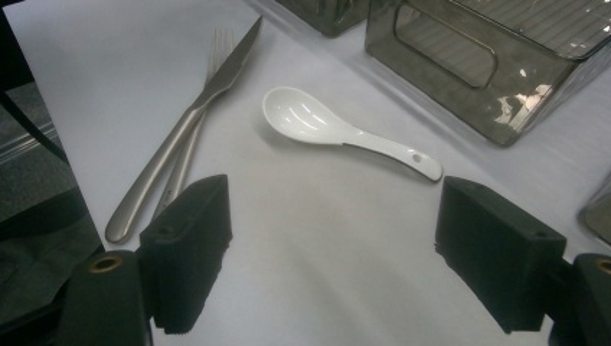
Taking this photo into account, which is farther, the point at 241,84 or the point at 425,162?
the point at 241,84

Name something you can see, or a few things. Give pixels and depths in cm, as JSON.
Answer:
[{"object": "white ceramic spoon", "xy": [339, 130], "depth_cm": 22.6}]

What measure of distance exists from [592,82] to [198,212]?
0.324 meters

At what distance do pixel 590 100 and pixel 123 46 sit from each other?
41.1cm

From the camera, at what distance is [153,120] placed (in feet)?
0.826

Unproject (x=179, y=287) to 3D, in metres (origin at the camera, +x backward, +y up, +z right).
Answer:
(-0.067, -0.025, -0.027)

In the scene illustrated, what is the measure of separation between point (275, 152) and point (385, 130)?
0.275 feet

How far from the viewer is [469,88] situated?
0.214 metres

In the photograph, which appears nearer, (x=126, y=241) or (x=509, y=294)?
(x=509, y=294)

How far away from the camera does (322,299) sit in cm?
17.4

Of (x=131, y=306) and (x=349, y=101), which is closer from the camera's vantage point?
(x=131, y=306)

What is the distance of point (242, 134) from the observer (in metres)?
0.240

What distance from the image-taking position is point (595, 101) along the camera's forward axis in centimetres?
24.2

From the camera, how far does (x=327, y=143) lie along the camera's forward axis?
22.1 centimetres

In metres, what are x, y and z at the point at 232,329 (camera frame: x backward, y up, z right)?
(-0.168, -0.084, -0.039)

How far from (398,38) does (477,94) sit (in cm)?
7.5

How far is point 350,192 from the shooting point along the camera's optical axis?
0.210 metres

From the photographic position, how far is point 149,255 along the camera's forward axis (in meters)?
0.065
